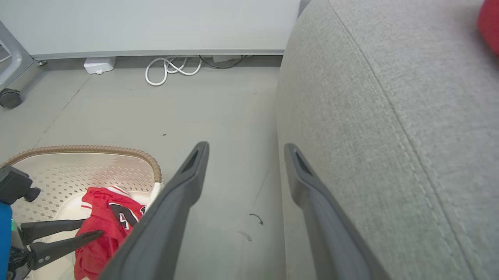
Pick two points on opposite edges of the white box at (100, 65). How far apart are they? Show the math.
True size ≈ 9.8 cm
Endpoints: (84, 66), (114, 65)
Size in pixels = √((114 - 84)² + (66 - 65)²) = 30 px
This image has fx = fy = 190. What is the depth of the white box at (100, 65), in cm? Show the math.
Distance = focal length × true size / size in pixels = 190 × 9.8 / 30 = 62.1 cm
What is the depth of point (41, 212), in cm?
33.9
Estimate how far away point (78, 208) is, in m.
0.38
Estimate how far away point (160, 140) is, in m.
0.50
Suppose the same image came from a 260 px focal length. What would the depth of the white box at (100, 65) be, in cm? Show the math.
Distance = focal length × true size / size in pixels = 260 × 9.8 / 30 = 84.9 cm
